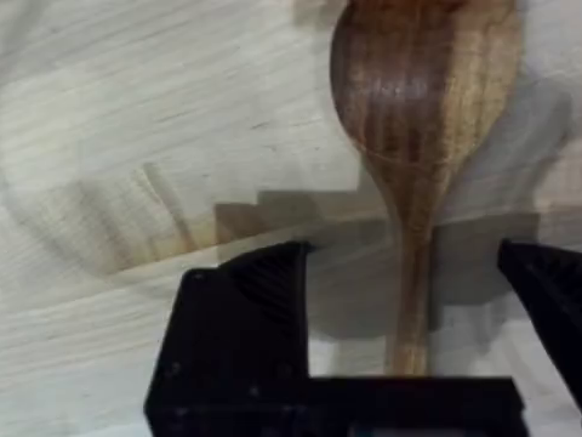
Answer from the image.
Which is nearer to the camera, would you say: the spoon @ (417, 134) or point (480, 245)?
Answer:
I'd say the spoon @ (417, 134).
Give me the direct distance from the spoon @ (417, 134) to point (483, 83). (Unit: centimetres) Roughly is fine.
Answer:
Estimated: 3 centimetres.
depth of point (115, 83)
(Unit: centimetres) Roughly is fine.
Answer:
It's 19 centimetres away.
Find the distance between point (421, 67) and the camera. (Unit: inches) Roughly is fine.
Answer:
About 7 inches from the camera.
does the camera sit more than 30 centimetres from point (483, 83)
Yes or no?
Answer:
No.
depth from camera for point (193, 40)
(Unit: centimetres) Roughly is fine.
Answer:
Approximately 18 centimetres.
